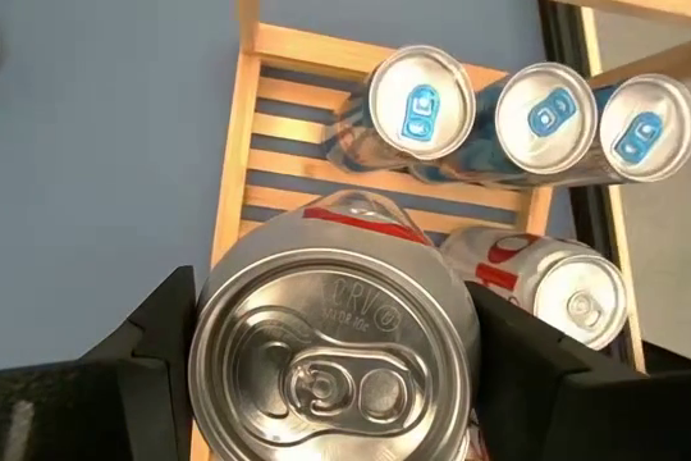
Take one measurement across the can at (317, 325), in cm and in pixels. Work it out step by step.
Physical size ≈ 5.5 cm
Edges: (198, 325), (477, 325)
Size in pixels = 477 - 198 = 279 px
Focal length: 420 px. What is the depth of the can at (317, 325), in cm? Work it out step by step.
Depth = focal length × physical size / size in pixels = 420 × 5.5 / 279 = 8.3 cm
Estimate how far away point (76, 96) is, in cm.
29.3
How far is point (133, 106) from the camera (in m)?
0.295
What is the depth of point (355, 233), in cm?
8.4
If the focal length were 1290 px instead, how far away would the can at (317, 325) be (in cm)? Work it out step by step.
Depth = focal length × physical size / size in pixels = 1290 × 5.5 / 279 = 25.4 cm
